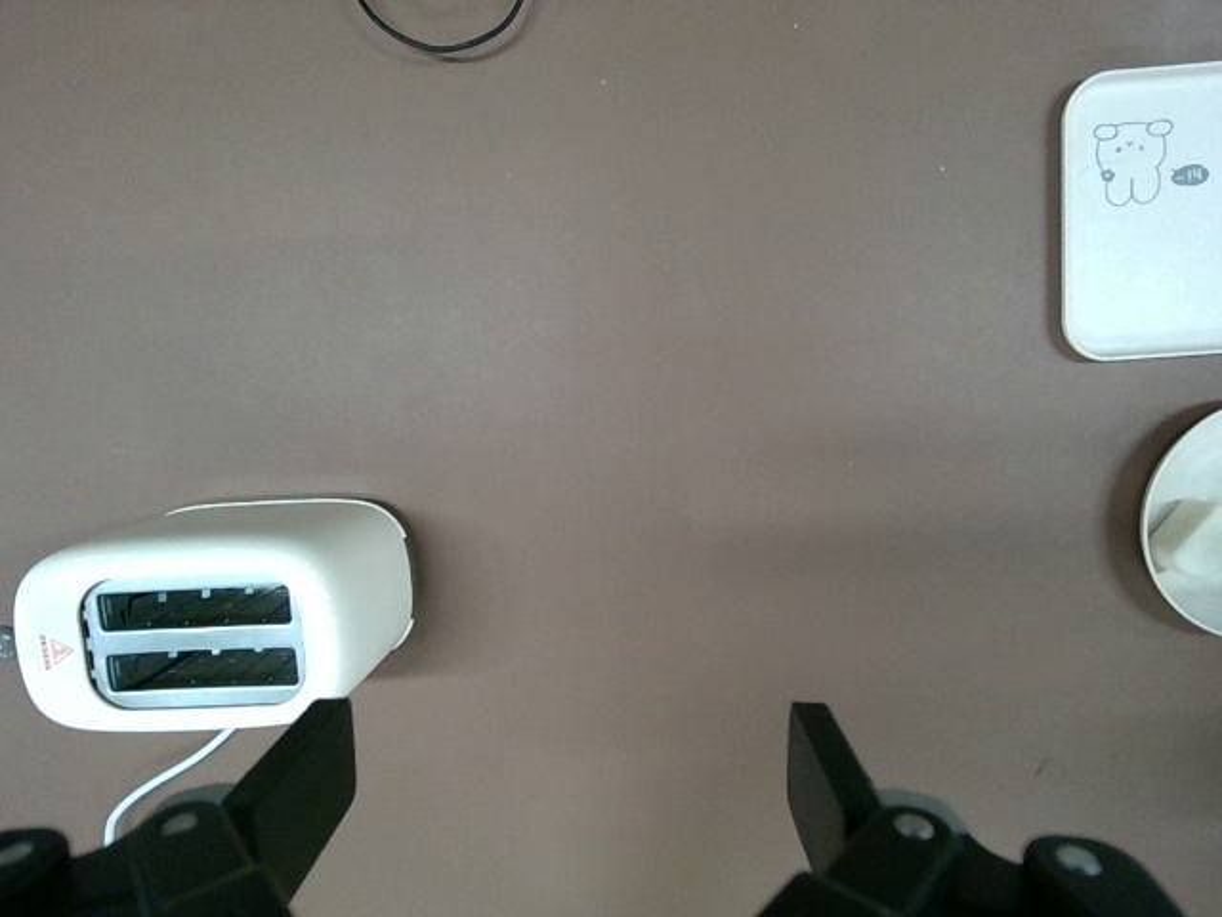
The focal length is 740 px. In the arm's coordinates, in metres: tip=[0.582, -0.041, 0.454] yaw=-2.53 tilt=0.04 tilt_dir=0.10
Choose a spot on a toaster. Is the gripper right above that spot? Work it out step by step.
Toaster: pixel (212, 633)
Where the gripper would land: (622, 502)
Error right in the picture ~ -0.279 m
Error up in the picture ~ -0.069 m
Picture right, in the arm's axes = (cos(yaw), sin(yaw)) = (cos(-2.53), sin(-2.53)) = (-0.819, -0.574)
Picture up, in the arm's axes = (-sin(yaw), cos(yaw)) = (0.574, -0.819)
Move = error right * picture right + error up * picture up = -0.279 * (-0.819, -0.574) + (-0.069) * (0.574, -0.819) = (0.189, 0.217) m
Goal = tip + move = (0.582, -0.041) + (0.189, 0.217) = (0.771, 0.176) m
Length of the move = sqrt(0.189**2 + 0.217**2) = 0.288 m
Lined up (within 0.02 m)? 0.288 >= 0.02, so no
